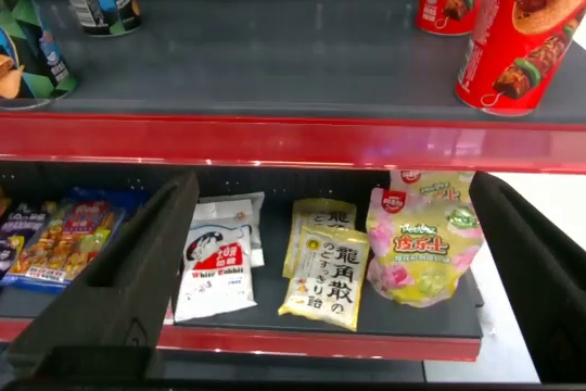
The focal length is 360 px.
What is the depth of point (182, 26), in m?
0.439
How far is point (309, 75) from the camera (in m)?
0.330
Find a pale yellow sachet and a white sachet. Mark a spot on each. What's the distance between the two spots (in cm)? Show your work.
Pale yellow sachet: at (328, 272), depth ≈ 63.8 cm
White sachet: at (217, 272), depth ≈ 63.3 cm
Offset across the image ≈ 19.7 cm
Depth offset = 63.8 - 63.3 = 0.5 cm
Distance = √(offset across the image² + depth offset²) = √(19.7² + 0.5²) = 19.7 cm
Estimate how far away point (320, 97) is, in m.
0.300
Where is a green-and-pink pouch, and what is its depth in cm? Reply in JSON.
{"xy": [425, 244], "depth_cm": 54.5}
